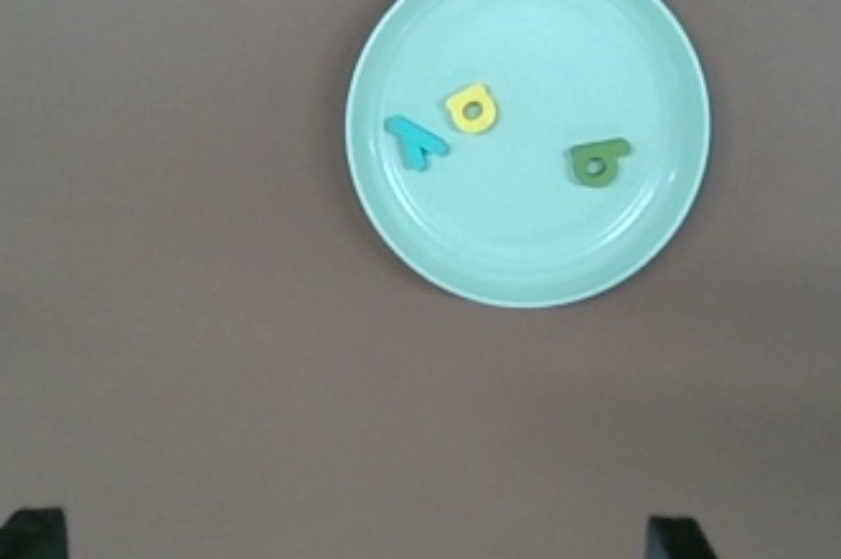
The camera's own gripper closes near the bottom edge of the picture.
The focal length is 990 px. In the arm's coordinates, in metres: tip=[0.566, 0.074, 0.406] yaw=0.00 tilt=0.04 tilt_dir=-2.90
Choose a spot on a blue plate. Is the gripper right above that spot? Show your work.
Blue plate: pixel (511, 72)
Going straight down, the gripper lands at: (433, 195)
Gap right in the image ≈ 0.044 m
Gap up in the image ≈ 0.070 m
Image right, in the arm's axes = (cos(yaw), sin(yaw)) = (cos(0.00), sin(0.00)) = (1.000, 0.000)
Image up, in the arm's axes = (-sin(yaw), cos(yaw)) = (0.000, 1.000)
Move = gap right × image right + gap up × image up = 0.044 × (1.000, 0.000) + 0.070 × (0.000, 1.000) = (0.044, 0.070) m
New position = tip + move = (0.566, 0.074) + (0.044, 0.070) = (0.610, 0.144) m
Distance to move = √(0.044² + 0.070²) = 0.083 m
Lined up (within 0.02 m)? 0.083 ≥ 0.02, so no
